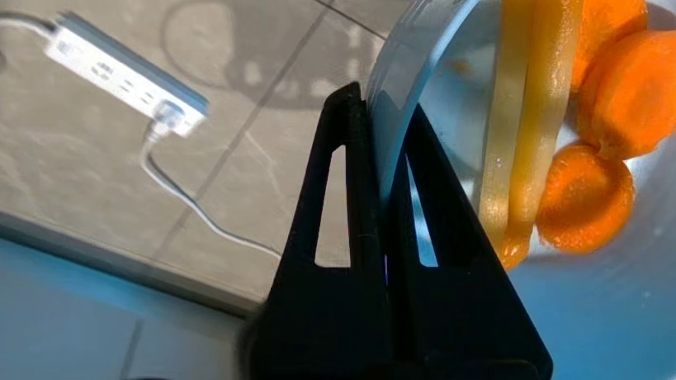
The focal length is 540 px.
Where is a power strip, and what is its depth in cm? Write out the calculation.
Location: (82, 49)
Edges: (55, 31), (200, 122)
Size in pixels = √((200 - 55)² + (122 - 31)²) = 171 px
Actual size ≈ 20.9 cm
Distance = focal length · actual size / size in pixels = 540 · 20.9 / 171 = 66.0 cm
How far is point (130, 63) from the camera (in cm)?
68.8
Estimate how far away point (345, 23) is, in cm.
67.2
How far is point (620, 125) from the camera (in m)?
0.14
